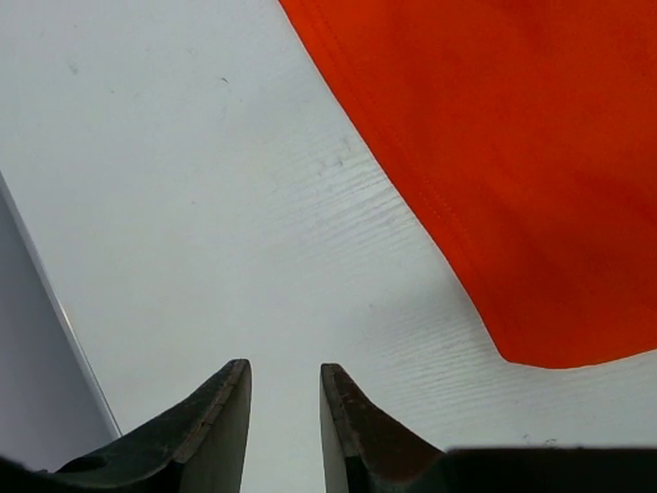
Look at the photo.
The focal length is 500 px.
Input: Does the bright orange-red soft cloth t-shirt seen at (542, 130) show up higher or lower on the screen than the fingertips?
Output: The bright orange-red soft cloth t-shirt seen at (542, 130) is higher in the picture.
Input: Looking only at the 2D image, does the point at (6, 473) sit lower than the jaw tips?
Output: Yes.
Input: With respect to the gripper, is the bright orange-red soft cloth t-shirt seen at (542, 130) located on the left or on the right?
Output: Horizontally, the bright orange-red soft cloth t-shirt is offset from the gripper to the right.
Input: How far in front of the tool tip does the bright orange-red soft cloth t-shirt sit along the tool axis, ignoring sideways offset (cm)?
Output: Measured along the approach axis, the fingertips are short of the bright orange-red soft cloth t-shirt by 12.6 cm.
